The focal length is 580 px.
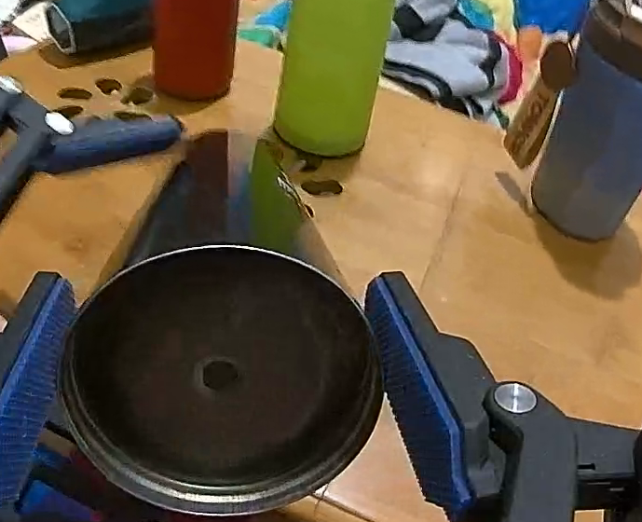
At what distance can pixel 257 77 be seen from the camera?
42.9 centimetres

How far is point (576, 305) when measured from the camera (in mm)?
320

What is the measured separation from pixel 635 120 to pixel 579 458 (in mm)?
275

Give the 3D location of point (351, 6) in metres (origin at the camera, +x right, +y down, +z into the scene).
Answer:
(0.021, -0.140, 0.301)

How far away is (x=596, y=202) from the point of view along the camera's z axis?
13.38 inches

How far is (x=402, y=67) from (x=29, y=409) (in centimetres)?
61.1

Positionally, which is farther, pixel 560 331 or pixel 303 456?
pixel 560 331

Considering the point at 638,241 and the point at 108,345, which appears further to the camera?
the point at 638,241

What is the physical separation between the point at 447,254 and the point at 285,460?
223 millimetres

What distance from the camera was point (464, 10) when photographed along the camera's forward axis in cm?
83.0

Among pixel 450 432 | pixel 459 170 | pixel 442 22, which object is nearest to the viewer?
pixel 450 432

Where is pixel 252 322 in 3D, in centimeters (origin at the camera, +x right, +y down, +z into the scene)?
(-1.4, 1.3, 12.1)

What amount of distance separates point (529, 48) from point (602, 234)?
0.604m

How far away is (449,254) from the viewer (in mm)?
328

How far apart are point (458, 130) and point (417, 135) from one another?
0.039 meters

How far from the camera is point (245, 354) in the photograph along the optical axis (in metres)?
0.123

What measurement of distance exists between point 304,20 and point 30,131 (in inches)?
7.57

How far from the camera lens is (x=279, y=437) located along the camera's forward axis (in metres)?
0.125

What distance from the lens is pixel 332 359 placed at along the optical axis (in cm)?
12.3

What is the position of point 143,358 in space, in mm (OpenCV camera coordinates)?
(-36, 21, 117)

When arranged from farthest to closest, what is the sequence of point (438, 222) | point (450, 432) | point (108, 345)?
point (438, 222), point (108, 345), point (450, 432)

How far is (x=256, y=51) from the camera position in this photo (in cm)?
45.9

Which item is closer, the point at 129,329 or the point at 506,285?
the point at 129,329
